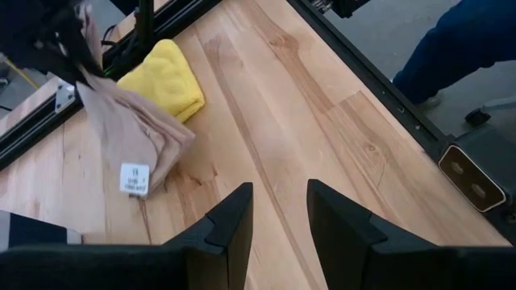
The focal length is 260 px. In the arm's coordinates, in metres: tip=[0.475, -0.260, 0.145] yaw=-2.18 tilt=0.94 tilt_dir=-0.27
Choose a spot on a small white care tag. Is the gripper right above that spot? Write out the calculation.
Small white care tag: pixel (135, 172)
Spot straight below the gripper: (339, 244)
Error right in the picture ≈ -0.224 m
Error up in the picture ≈ 0.092 m
Picture right, in the arm's axes = (cos(yaw), sin(yaw)) = (cos(-2.18), sin(-2.18)) = (-0.572, -0.820)
Picture up, in the arm's axes = (-sin(yaw), cos(yaw)) = (0.820, -0.572)
Move = error right * picture right + error up * picture up = -0.224 * (-0.572, -0.820) + 0.092 * (0.820, -0.572) = (0.204, 0.131) m
Goal = tip + move = (0.475, -0.260) + (0.204, 0.131) = (0.679, -0.129) m
Distance to move = sqrt(0.204^2 + 0.131^2) = 0.242 m
Lined up (within 0.02 m)? 0.242 >= 0.02, so no
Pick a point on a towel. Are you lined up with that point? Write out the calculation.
Towel: pixel (162, 80)
Spot straight below the gripper: (339, 244)
Error right in the picture ≈ -0.215 m
Error up in the picture ≈ 0.238 m
Picture right, in the arm's axes = (cos(yaw), sin(yaw)) = (cos(-2.18), sin(-2.18)) = (-0.572, -0.820)
Picture up, in the arm's axes = (-sin(yaw), cos(yaw)) = (0.820, -0.572)
Move = error right * picture right + error up * picture up = -0.215 * (-0.572, -0.820) + 0.238 * (0.820, -0.572) = (0.318, 0.040) m
Goal = tip + move = (0.475, -0.260) + (0.318, 0.040) = (0.793, -0.220) m
Distance to move = sqrt(0.318^2 + 0.040^2) = 0.321 m
Lined up (within 0.02 m)? 0.321 >= 0.02, so no
